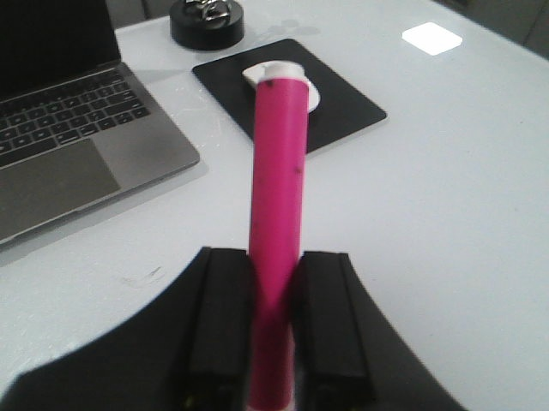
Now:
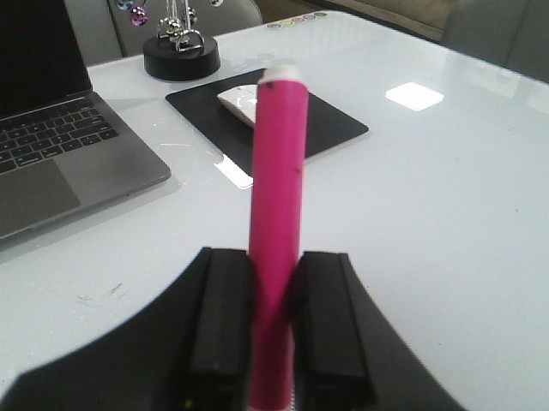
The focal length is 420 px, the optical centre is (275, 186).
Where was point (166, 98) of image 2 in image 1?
[193, 70]
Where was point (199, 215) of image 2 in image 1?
[226, 202]
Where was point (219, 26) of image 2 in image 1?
out of view
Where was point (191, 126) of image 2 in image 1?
[217, 104]
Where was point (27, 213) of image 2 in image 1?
[72, 195]
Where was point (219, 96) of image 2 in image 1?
[244, 73]
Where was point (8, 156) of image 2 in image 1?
[48, 133]
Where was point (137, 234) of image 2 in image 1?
[171, 218]
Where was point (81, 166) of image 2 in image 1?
[117, 147]
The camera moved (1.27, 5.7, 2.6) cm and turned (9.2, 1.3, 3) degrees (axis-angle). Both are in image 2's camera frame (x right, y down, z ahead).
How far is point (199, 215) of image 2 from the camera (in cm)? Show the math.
Same point in image 1: (226, 202)
Lens distortion: small
With the camera's turn undone = (226, 202) rotated by (-9.2, -1.3, -3) degrees = (218, 274)
Shift in y = 274 − 215 = 59 px
Pixels from centre = 274 − 186 = 88 px
Depth = (focal length × move down − pixels from centre × move ahead) / shift = (420 × 5.7 − 88 × 2.6) / 59 = (2394 − 228.8) / 59 = 2165.2 / 59 = 36.7 cm
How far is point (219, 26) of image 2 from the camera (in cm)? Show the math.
Same point in image 1: out of view, so can't triangulate
Depth by eye ≈ 78.0 cm
